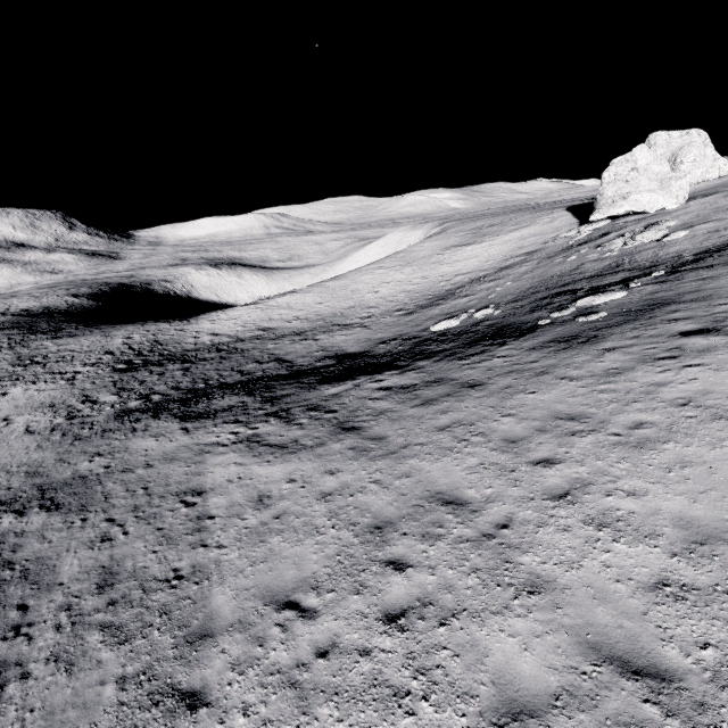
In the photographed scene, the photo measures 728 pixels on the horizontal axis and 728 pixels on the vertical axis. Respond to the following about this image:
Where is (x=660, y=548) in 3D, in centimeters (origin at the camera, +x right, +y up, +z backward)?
(503, -314, -618)

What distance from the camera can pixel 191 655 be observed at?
7059 millimetres

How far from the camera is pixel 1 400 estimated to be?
28.7m

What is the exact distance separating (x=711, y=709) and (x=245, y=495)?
10.7m

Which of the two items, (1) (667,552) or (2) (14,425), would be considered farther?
(2) (14,425)

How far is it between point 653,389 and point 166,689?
42.0 feet

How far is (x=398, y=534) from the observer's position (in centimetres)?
821

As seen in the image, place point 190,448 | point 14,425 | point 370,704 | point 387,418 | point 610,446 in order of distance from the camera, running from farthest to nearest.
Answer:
point 14,425 > point 190,448 > point 387,418 > point 610,446 > point 370,704

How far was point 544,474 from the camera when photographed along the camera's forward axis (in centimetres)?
838

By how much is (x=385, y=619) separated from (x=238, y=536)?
497 centimetres

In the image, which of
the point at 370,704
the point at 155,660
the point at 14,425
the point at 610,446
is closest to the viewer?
the point at 370,704

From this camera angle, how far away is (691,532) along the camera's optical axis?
624cm

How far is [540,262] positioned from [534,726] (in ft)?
110

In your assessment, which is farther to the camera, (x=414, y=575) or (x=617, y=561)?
(x=414, y=575)

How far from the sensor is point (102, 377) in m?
31.5

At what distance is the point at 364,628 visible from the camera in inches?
257

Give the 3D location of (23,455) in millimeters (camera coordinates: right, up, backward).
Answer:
(-17680, -4752, -18891)

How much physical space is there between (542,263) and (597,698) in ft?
106

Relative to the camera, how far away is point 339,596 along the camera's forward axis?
7254 mm

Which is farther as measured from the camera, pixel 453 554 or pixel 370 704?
pixel 453 554

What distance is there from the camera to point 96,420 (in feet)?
73.0

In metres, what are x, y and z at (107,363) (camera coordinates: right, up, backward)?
(-24.91, 0.06, -35.34)

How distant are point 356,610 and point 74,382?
34385mm
